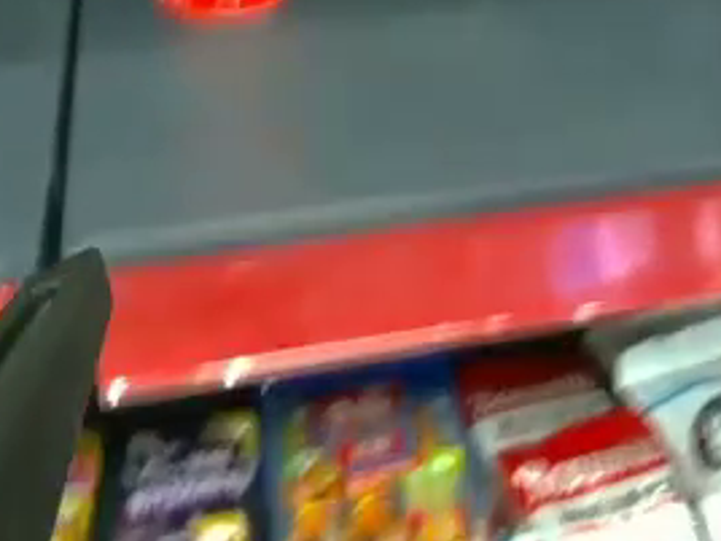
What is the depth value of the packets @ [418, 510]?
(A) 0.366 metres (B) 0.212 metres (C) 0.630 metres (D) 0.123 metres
C
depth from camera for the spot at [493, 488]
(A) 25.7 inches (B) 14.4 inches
A
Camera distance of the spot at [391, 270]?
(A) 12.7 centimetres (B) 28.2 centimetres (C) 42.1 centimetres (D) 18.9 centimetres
B
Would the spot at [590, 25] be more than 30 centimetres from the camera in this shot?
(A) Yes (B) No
A
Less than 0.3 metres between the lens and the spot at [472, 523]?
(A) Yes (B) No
B
